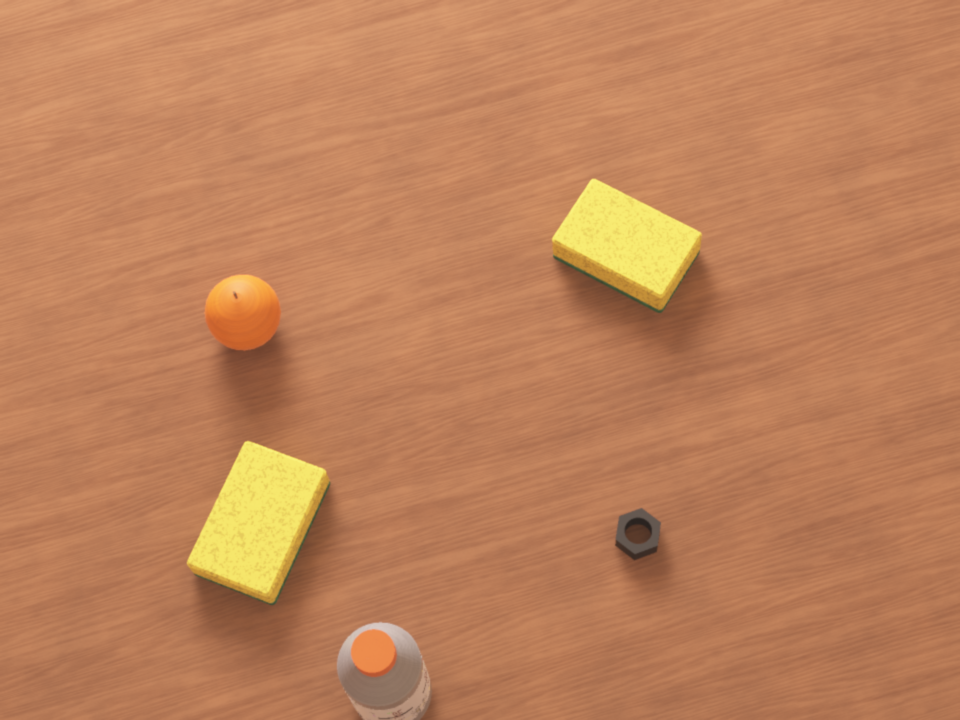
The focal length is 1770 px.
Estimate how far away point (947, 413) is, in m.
1.38
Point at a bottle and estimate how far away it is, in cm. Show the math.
Location: (384, 673)
Edges: (337, 671), (426, 671)
Apparent size = 426 - 337 = 89 px
True size ~ 6.2 cm
Distance = focal length * true size / apparent size = 1770 * 6.2 / 89 = 123.3 cm
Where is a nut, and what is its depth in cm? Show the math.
Location: (641, 520)
Edges: (634, 559), (641, 508)
Apparent size = sqrt((641 - 634)**2 + (559 - 508)**2) = 51 px
True size ~ 4.0 cm
Distance = focal length * true size / apparent size = 1770 * 4.0 / 51 = 138.8 cm
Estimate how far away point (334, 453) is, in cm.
139.5
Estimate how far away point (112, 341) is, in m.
1.44
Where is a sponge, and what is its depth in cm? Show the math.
Location: (259, 523)
Edges: (228, 588), (288, 457)
Apparent size = sqrt((288 - 228)**2 + (588 - 457)**2) = 144 px
True size ~ 11.0 cm
Distance = focal length * true size / apparent size = 1770 * 11.0 / 144 = 135.2 cm
